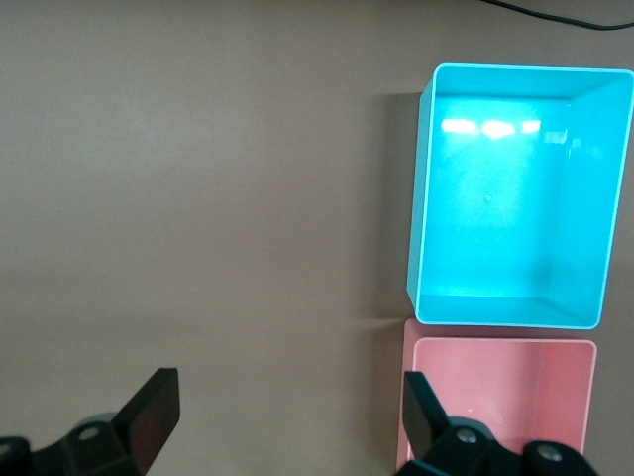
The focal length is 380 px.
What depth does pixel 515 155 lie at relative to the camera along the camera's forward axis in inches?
22.06

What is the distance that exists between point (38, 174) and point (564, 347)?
0.815 m

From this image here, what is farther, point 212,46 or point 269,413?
point 269,413

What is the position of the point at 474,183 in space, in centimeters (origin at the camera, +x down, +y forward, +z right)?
(-8.2, 56.7, 22.9)

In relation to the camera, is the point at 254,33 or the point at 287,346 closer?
the point at 254,33

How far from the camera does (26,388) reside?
0.611 meters

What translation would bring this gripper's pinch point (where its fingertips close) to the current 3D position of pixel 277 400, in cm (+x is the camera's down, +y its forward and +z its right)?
(19.7, 44.8, -5.6)

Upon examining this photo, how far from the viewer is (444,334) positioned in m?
0.521

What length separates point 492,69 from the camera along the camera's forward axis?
454 mm

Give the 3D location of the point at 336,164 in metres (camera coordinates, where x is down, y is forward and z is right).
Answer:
(-0.110, 0.562, 0.025)

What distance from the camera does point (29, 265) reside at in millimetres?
584

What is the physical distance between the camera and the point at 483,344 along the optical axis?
1.945 ft

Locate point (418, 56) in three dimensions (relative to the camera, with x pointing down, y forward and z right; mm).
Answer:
(-260, 540, 140)

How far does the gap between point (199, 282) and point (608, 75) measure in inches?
23.81

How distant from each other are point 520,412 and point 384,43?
60.3 centimetres

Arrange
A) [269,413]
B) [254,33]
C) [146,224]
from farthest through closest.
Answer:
[269,413] > [146,224] > [254,33]

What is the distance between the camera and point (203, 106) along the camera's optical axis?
55.1 centimetres

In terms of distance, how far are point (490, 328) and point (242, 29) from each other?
549 millimetres

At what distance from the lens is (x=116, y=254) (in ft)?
1.908

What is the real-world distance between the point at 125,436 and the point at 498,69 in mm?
508

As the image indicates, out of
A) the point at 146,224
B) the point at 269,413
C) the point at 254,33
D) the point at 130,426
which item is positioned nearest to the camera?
the point at 130,426

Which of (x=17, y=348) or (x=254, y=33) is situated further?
(x=17, y=348)

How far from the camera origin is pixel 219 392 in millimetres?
611

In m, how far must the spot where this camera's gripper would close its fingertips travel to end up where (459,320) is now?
0.395

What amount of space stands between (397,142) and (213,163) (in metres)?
0.271

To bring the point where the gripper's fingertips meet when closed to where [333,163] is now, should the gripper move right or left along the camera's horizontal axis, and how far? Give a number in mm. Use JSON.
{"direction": "right", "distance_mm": 31}

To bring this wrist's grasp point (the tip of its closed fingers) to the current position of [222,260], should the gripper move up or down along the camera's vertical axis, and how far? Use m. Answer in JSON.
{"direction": "up", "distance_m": 0.028}
